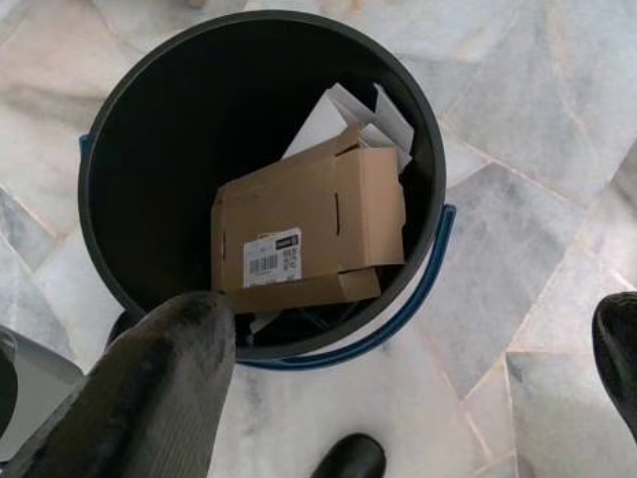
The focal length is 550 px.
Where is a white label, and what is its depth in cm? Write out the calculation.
Location: (271, 258)
Endpoints: (272, 234), (272, 282)
Size in the image = 282 - 234 = 48 px
Physical size ≈ 4.9 cm
Distance = focal length · physical size / size in the image = 550 · 4.9 / 48 = 56.1 cm
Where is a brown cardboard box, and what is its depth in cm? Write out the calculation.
Location: (304, 226)
Endpoints: (297, 155), (315, 304)
Size in the image = √((315 - 297)² + (304 - 155)²) = 150 px
Physical size ≈ 14.4 cm
Distance = focal length · physical size / size in the image = 550 · 14.4 / 150 = 52.8 cm
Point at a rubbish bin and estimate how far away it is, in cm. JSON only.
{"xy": [210, 110], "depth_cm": 52.3}
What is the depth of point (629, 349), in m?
0.087
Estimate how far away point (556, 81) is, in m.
0.727
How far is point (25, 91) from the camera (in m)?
0.779
